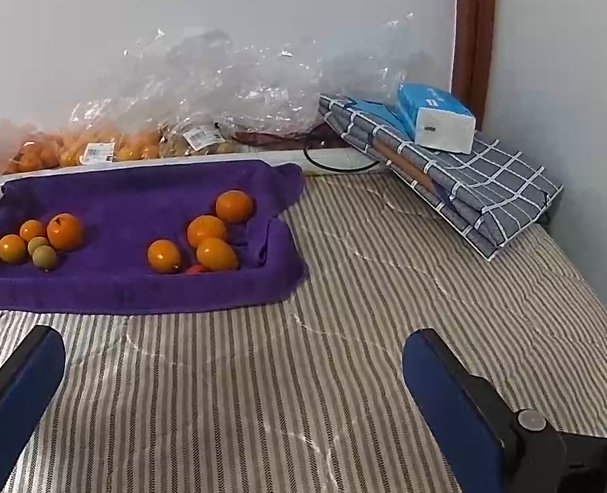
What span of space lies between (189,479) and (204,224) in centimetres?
24.6

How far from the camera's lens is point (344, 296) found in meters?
0.39

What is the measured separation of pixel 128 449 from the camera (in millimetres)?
254

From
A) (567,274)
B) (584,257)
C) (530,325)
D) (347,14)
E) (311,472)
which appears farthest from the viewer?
(347,14)

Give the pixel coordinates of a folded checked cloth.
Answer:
(474, 181)

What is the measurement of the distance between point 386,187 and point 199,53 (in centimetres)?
34.6

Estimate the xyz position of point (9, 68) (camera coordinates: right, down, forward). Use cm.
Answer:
(-47.7, -29.1, 50.5)

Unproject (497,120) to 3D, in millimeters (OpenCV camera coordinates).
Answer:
(360, -217, 666)

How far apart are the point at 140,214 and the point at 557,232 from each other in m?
0.60

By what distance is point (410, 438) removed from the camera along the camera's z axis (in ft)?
0.91

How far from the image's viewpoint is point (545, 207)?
1.556 feet

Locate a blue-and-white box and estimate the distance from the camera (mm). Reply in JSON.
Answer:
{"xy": [437, 117], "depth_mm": 515}

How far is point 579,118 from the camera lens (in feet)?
1.53

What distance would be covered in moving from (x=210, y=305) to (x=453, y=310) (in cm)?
22.8

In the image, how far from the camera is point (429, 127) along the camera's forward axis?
523 millimetres

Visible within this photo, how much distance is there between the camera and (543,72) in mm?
516

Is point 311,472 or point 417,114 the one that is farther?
point 417,114

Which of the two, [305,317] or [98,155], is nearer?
[305,317]

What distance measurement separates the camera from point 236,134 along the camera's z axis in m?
0.61
